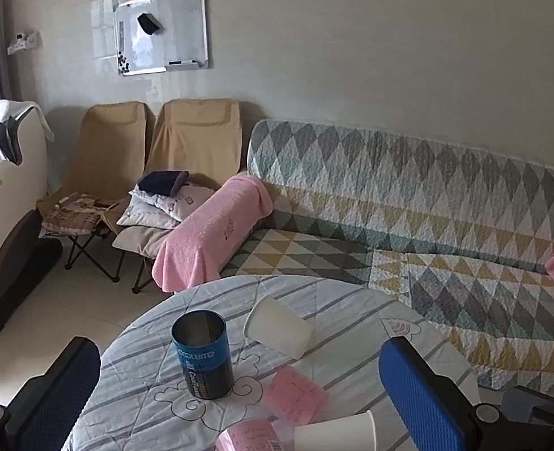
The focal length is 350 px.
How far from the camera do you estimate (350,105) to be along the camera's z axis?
149.4 cm

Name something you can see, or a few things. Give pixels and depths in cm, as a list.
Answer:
- small pink cup (295, 391): 36.8 cm
- patterned sofa (414, 230): 137.5 cm
- white paper cup (335, 440): 31.1 cm
- dark blue can (201, 354): 36.5 cm

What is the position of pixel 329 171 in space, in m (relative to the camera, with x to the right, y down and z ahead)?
(0.223, -0.224, 1.438)

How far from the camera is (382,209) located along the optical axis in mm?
1402

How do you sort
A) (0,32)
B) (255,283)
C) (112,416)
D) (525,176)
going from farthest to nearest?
(0,32)
(525,176)
(255,283)
(112,416)

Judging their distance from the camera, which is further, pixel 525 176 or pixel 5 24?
pixel 5 24

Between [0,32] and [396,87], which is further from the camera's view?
[0,32]

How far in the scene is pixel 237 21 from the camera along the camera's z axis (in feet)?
4.73

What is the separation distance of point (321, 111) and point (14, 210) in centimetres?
159.4

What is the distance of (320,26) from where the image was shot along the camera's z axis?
1363 millimetres

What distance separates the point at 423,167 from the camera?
4.409 feet

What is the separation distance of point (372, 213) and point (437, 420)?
1.39 meters

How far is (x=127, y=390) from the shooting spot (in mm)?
407

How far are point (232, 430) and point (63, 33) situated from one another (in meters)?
2.38

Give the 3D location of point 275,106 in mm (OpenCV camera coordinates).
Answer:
(-1, -562, 1597)

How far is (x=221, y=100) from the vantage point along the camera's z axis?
5.301 ft

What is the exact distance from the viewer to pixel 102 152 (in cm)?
184.3

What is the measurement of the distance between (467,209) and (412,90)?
1.819 feet
